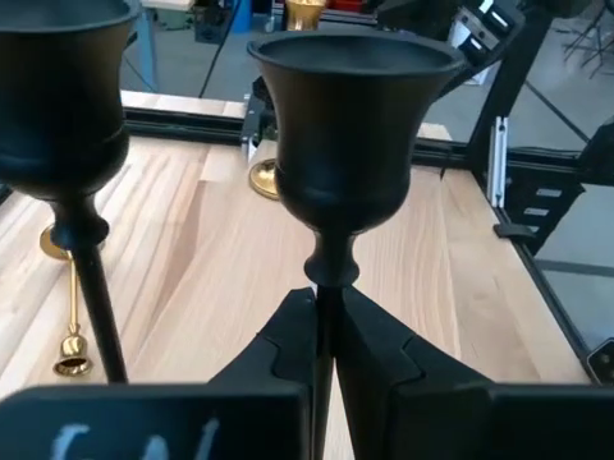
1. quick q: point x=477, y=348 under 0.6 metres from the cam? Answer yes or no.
yes
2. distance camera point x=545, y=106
3.668 metres
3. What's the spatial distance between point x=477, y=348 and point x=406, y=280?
0.205 metres
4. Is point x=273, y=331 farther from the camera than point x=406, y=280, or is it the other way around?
point x=406, y=280
